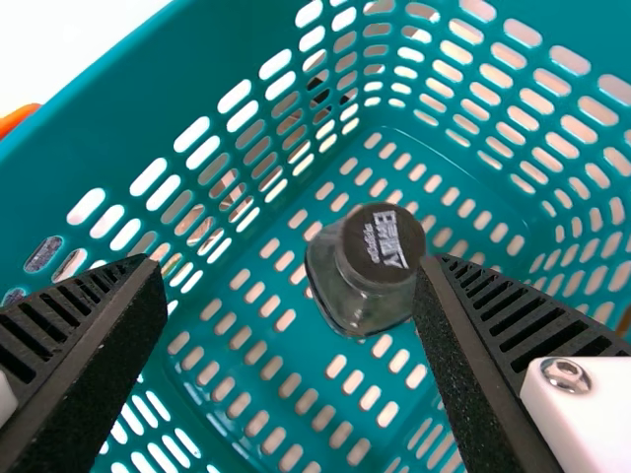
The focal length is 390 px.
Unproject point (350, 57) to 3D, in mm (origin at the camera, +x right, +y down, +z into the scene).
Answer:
(26, -131, 290)

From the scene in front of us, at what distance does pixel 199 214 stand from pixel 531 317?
8.98 inches

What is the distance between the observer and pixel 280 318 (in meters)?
0.324

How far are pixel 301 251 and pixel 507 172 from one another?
192 mm

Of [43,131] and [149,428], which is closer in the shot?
[43,131]

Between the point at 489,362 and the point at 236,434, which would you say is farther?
the point at 236,434

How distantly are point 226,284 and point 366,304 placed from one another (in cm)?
17.8

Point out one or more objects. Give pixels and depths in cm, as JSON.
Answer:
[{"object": "bottle", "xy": [371, 266], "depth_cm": 16.6}, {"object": "basket", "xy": [109, 60], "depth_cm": 15.5}]

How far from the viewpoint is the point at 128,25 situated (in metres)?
0.398

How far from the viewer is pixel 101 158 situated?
17.9cm

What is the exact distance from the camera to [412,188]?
36.0 cm

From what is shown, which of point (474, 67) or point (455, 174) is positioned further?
point (455, 174)

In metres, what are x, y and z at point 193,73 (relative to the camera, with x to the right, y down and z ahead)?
(-0.061, -0.079, 0.192)

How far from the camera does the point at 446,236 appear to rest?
1.132 feet

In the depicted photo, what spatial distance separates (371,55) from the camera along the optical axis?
30.2cm

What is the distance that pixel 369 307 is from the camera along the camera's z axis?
189mm

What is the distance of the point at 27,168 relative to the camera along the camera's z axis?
15.5 cm

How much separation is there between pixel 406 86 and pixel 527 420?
0.315 m
